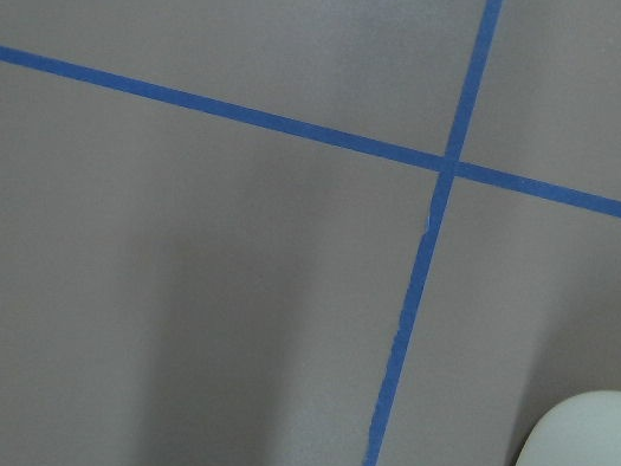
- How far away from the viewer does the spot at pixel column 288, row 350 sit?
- ~358 mm
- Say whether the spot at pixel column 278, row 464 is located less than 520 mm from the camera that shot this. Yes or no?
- yes
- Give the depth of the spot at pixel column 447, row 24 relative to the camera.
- ~362 mm
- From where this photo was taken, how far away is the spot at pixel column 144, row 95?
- ~366 mm
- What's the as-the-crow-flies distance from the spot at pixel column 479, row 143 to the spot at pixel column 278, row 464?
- ~246 mm
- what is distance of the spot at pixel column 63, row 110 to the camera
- ~366 mm
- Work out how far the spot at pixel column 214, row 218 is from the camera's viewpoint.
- ~362 mm
